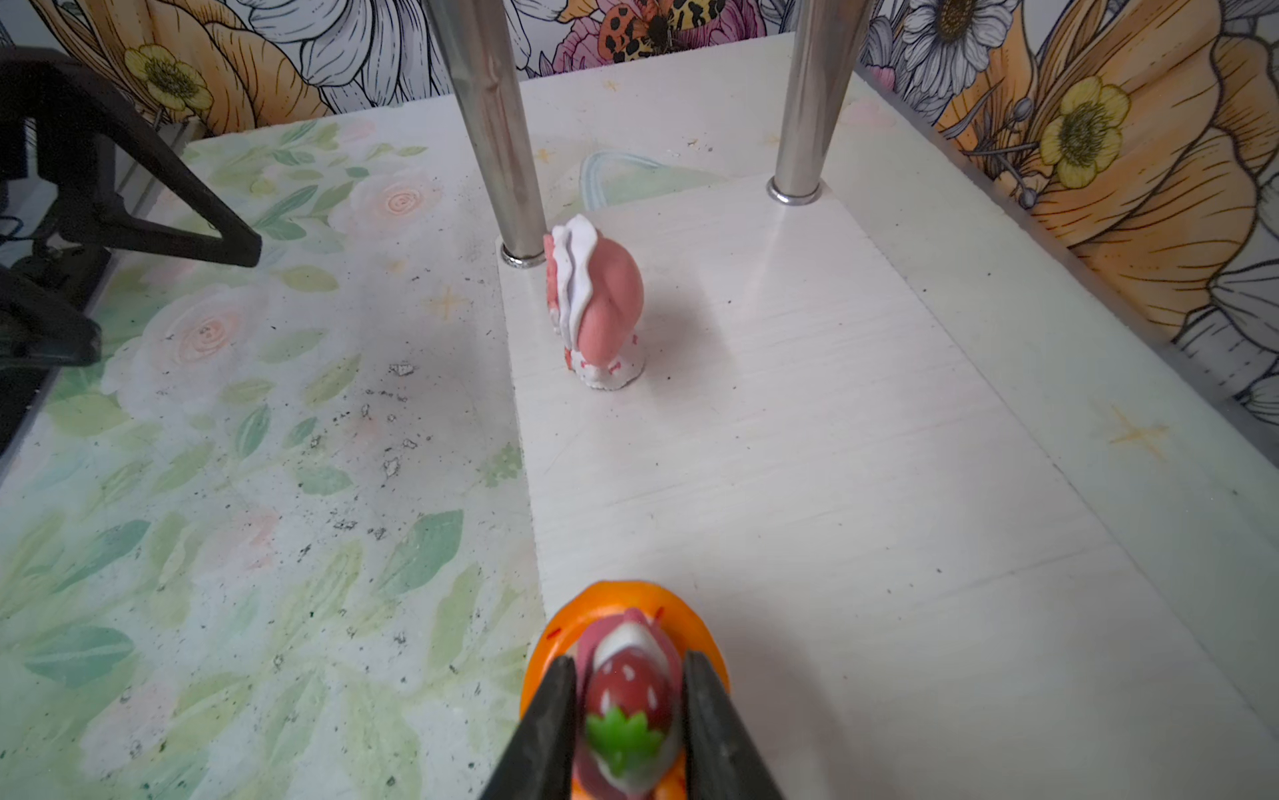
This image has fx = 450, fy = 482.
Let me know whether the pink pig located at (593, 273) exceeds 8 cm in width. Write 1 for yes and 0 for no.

0

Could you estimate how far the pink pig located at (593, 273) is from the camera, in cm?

Roughly 15.5 cm from the viewpoint.

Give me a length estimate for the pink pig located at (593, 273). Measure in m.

0.063 m or so.

